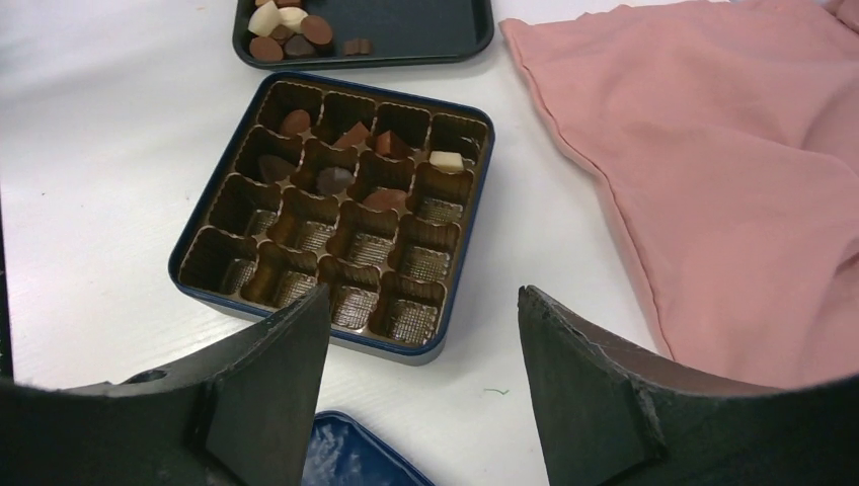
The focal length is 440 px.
Question: Panning which way, left or right, would bring the gold gridded insert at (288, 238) through the centre of the view before it exits? Return JSON.
Answer: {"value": "left"}

Question: Should someone behind the camera, looking the same way, grab the gold gridded insert with their right or left hand to avoid reaching across their body? Return JSON.
Answer: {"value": "left"}

